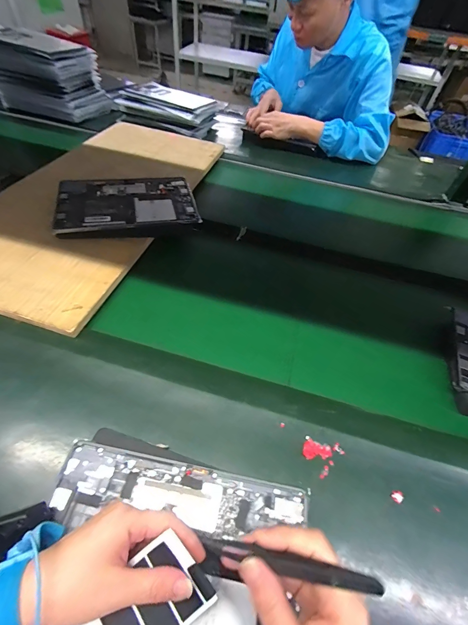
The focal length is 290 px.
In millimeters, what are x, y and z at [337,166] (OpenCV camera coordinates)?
(326, -459, 913)

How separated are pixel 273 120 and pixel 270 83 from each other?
31.2 cm

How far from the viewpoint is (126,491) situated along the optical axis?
0.967ft

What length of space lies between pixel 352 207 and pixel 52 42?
3.429 feet

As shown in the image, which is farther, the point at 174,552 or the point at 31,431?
the point at 31,431

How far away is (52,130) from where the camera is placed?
100.8 cm

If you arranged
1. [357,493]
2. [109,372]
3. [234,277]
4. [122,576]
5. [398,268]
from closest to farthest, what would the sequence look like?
1. [122,576]
2. [357,493]
3. [109,372]
4. [398,268]
5. [234,277]

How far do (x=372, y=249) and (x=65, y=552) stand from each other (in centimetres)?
104.2

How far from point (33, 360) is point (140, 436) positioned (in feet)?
0.619

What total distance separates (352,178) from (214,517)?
3.226ft

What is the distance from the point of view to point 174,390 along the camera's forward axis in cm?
38.1

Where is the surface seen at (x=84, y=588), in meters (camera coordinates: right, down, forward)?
(-0.098, 0.181, 0.189)

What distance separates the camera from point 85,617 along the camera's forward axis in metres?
0.187

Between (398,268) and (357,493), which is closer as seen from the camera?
(357,493)

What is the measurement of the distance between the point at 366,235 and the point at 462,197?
0.881 feet

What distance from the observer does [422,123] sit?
7.100ft

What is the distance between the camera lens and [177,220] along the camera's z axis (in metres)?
0.549

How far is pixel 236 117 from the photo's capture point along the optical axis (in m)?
1.053

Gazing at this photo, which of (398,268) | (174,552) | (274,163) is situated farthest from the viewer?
(274,163)

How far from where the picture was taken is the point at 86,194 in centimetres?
56.9

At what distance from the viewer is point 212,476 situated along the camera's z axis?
310mm

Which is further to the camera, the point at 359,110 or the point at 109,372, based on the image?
the point at 359,110

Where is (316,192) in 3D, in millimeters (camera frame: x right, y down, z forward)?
(290, -424, 1021)
